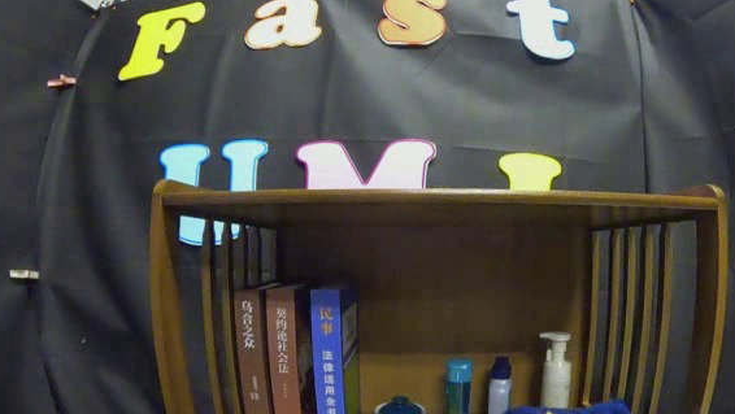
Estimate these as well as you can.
**Question:** I'd like to know which is nearer the camera: pixel [251, 195] or pixel [149, 38].
[A] pixel [149, 38]
[B] pixel [251, 195]
**Answer:** [B]

**Question:** I'd like to know which is nearer the camera: pixel [349, 7] or pixel [290, 364].
[A] pixel [349, 7]
[B] pixel [290, 364]
**Answer:** [B]

**Question:** I'd like to know which is nearer the camera: pixel [582, 319] or pixel [307, 164].
[A] pixel [582, 319]
[B] pixel [307, 164]
**Answer:** [A]

